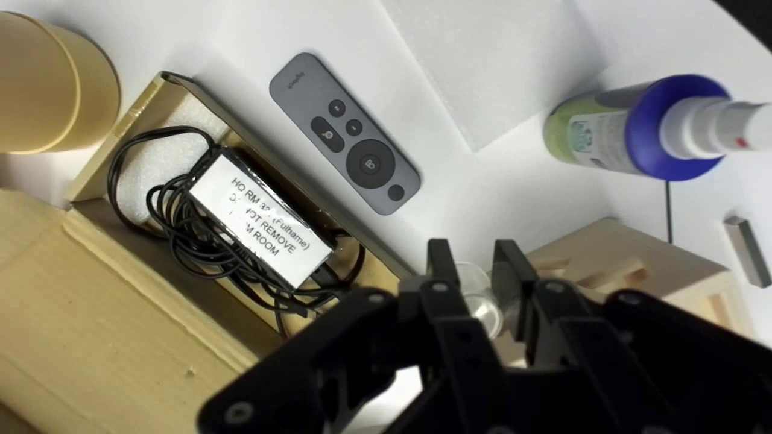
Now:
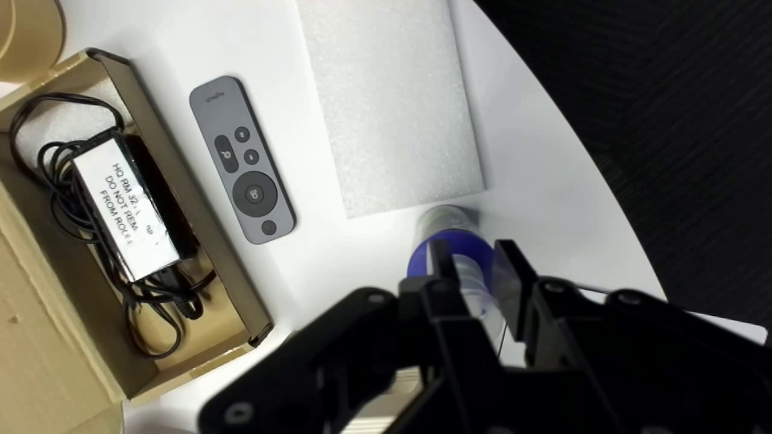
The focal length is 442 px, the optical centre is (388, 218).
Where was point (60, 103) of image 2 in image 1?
[144, 146]
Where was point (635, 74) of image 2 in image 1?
out of view
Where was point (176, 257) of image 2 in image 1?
[329, 251]
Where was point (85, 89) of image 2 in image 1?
[165, 121]
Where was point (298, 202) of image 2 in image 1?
[415, 158]
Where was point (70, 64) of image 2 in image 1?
[149, 95]
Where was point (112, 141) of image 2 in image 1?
[221, 157]
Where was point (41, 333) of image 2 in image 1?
[220, 378]
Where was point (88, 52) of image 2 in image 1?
[162, 75]
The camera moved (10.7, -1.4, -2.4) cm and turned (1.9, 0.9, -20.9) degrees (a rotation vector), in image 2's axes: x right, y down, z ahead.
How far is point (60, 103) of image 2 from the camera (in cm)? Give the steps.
Match in image 1: (144, 146)
Lens distortion: small
With the camera's turn undone = (144, 146) rotated by (-1.9, -0.9, 20.9) degrees = (176, 77)
Parallax in x = 176 - 60 = 116 px
Pixels from centre = 176 - 388 = -212 px
Depth = (focal length * move right - pixels from centre * move ahead) / parallax = (442 * 10.7 - (-212) * (-2.4)) / 116 = (4729.4 - 508.8) / 116 = 4220.6 / 116 = 36.4 cm
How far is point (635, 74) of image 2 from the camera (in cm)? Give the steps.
Match in image 1: out of view, so can't triangulate
Estimated depth: about 106.5 cm
